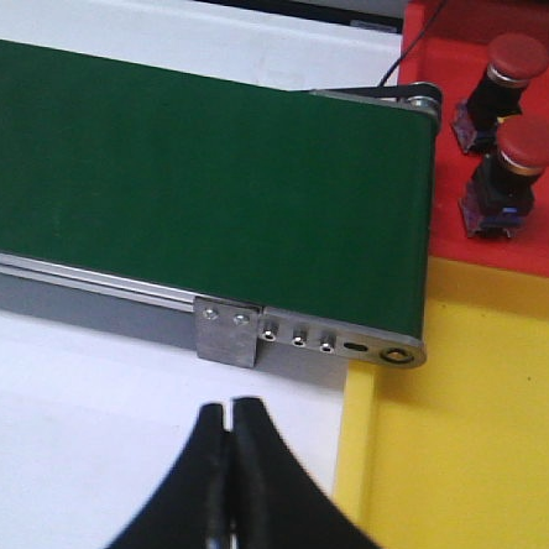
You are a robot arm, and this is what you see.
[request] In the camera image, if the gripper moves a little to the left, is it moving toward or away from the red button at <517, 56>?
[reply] away from
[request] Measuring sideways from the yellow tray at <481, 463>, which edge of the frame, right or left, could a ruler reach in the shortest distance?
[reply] right
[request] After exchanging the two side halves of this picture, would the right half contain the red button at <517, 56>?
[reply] no
